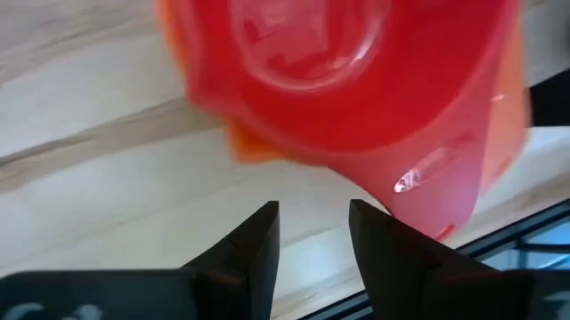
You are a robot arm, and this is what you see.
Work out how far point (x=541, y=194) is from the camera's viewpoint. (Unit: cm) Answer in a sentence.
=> The distance from the camera to point (x=541, y=194) is 19.2 cm.
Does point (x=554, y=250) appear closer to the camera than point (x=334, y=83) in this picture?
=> No.
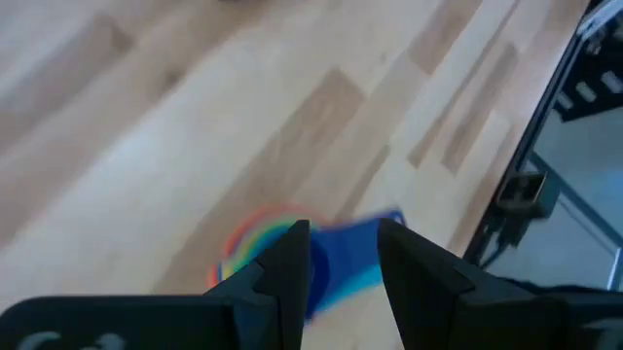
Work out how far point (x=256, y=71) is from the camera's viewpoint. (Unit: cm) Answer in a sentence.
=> The distance from the camera to point (x=256, y=71) is 29.2 cm.
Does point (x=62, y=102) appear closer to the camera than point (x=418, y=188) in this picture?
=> Yes.
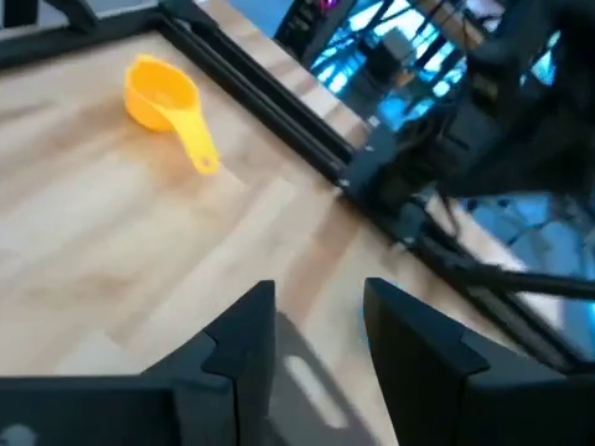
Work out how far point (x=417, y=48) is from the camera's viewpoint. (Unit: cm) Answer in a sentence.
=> The distance from the camera to point (x=417, y=48) is 261.1 cm.
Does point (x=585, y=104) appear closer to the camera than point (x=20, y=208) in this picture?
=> Yes.
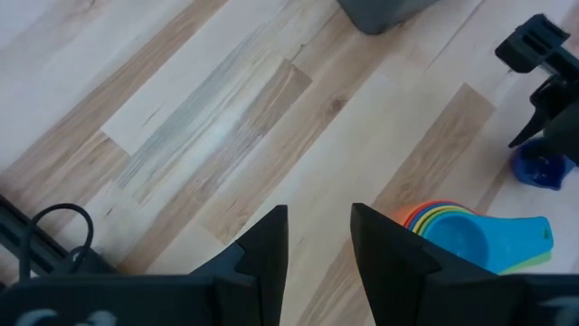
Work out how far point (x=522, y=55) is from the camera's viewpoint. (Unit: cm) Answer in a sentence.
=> The distance from the camera to point (x=522, y=55) is 23.3 cm.
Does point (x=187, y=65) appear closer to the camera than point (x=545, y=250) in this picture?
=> No.
